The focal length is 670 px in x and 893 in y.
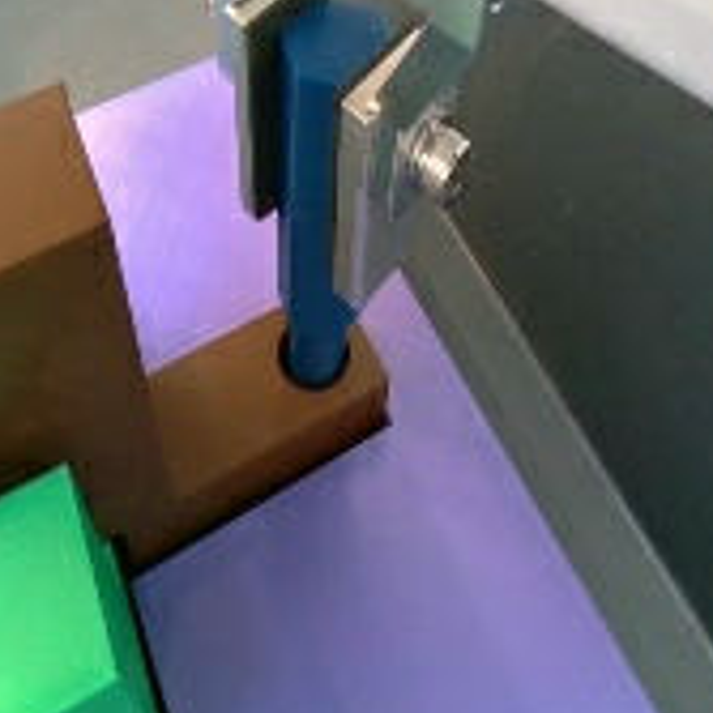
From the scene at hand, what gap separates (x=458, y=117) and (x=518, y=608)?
16.5cm

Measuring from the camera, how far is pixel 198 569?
16.0cm

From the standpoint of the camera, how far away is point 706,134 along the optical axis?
20.1cm

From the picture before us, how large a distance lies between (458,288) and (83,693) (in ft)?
0.67

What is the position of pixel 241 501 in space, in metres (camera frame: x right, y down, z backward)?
(-0.031, 0.029, -0.174)

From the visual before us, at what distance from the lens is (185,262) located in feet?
0.66

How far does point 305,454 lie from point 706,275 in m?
0.13

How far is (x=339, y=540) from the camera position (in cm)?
16.6

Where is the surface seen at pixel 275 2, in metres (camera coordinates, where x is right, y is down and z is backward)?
(-0.015, -0.050, -0.124)

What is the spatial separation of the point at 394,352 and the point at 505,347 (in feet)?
0.27

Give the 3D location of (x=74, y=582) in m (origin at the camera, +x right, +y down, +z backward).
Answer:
(-0.046, 0.028, -0.104)

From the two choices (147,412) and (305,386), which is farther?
(305,386)

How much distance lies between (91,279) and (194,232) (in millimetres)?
107

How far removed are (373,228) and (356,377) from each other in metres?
0.05

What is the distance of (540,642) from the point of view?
0.523 feet

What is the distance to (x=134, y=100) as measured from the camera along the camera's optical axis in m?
0.23

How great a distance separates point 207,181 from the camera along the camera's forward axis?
216 millimetres

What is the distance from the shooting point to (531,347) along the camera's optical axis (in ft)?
0.86

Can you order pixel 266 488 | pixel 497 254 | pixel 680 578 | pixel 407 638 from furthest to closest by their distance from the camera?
1. pixel 497 254
2. pixel 680 578
3. pixel 266 488
4. pixel 407 638

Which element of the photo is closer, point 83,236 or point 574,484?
point 83,236

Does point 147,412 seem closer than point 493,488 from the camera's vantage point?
Yes

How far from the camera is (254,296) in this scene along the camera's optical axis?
0.20 meters

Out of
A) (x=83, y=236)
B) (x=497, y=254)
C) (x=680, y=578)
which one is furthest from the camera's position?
(x=497, y=254)
